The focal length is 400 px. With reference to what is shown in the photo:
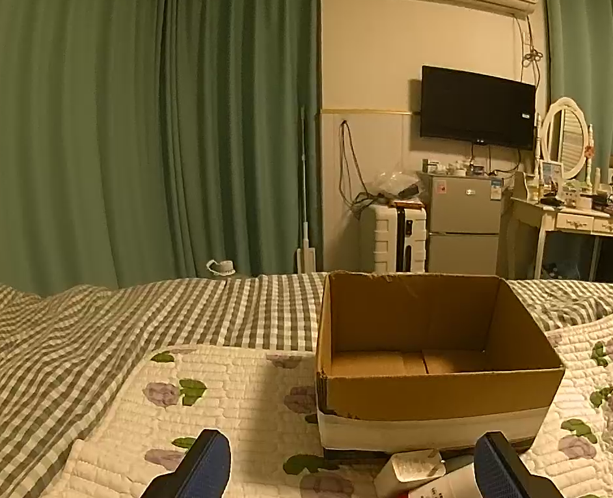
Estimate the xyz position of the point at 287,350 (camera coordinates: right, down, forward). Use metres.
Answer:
(-0.024, 0.128, 0.497)

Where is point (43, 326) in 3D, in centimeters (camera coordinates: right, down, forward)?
(-44.3, 10.2, 55.9)

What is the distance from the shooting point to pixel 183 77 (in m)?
2.20

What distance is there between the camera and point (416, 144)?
2.22 metres

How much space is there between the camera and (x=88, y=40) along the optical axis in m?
1.30

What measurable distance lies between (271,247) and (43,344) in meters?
1.97

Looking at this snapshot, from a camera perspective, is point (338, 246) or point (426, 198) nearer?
point (426, 198)

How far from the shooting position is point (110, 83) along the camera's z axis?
1.54 meters

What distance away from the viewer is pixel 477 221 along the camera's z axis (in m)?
1.95

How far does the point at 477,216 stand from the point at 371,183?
0.63 meters

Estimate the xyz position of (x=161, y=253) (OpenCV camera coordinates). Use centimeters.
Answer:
(-82.8, 0.0, 220.1)

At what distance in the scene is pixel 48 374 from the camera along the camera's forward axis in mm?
375

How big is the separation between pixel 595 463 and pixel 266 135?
2.27 m

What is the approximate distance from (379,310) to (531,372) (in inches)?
8.38

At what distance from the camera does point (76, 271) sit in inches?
51.70

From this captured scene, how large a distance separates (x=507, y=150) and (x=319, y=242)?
1287 mm

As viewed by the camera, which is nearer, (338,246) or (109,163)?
(109,163)

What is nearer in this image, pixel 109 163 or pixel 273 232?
pixel 109 163

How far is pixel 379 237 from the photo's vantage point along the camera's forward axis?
6.298 feet

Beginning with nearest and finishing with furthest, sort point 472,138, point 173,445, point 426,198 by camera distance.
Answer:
point 173,445 → point 426,198 → point 472,138

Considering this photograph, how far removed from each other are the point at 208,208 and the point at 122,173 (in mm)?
732

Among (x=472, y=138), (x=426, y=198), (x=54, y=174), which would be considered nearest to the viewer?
(x=54, y=174)

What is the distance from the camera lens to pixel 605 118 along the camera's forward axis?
2021 mm
